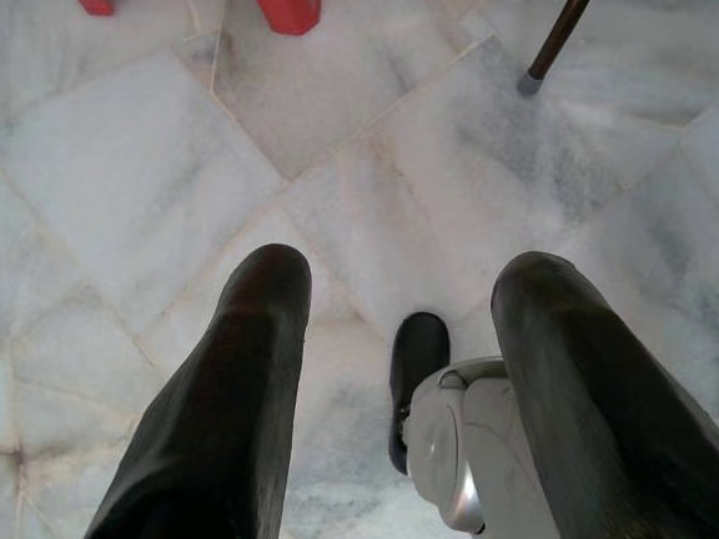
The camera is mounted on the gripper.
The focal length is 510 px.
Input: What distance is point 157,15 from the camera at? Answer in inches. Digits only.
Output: 27.1
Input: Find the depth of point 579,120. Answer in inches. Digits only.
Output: 25.5
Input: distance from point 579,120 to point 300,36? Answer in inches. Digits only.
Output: 15.3
